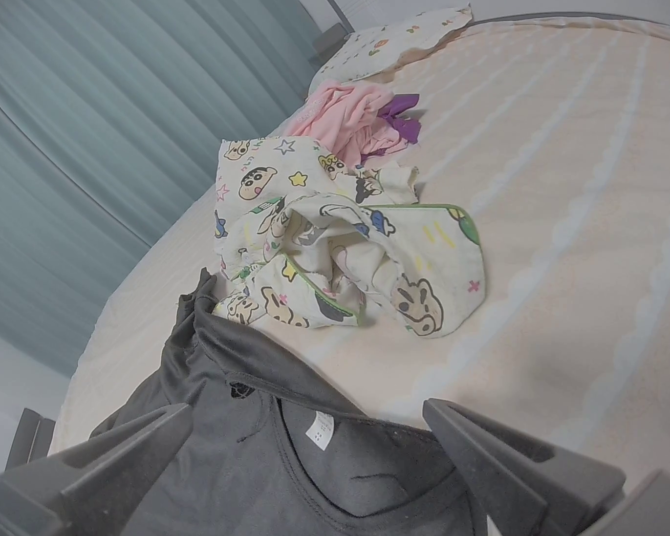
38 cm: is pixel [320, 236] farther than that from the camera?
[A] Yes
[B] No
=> [B] No
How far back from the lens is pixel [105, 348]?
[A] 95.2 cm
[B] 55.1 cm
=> [B] 55.1 cm
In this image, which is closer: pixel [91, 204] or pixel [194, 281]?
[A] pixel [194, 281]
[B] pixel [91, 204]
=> [A] pixel [194, 281]
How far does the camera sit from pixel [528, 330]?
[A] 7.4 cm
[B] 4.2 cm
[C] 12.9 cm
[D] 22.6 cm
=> [C] 12.9 cm
